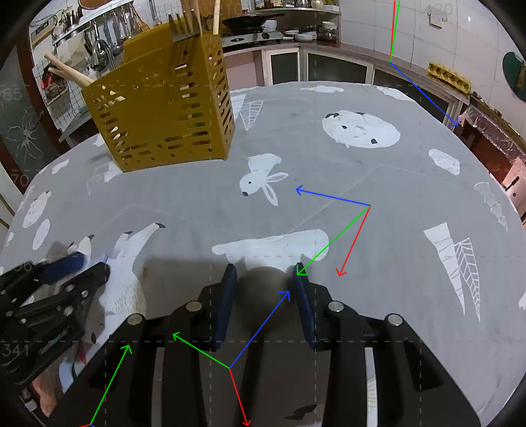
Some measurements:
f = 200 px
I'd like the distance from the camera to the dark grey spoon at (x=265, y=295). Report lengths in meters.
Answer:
0.110 m
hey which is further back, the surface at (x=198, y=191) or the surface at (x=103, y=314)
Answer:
the surface at (x=198, y=191)
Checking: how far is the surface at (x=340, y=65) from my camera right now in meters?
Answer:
0.908 m
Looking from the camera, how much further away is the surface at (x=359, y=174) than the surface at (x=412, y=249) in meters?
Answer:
0.049 m
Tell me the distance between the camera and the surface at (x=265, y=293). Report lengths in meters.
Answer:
0.111 m
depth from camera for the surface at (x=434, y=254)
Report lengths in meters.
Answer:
0.117 m
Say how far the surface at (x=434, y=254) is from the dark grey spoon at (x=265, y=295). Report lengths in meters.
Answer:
0.137 m
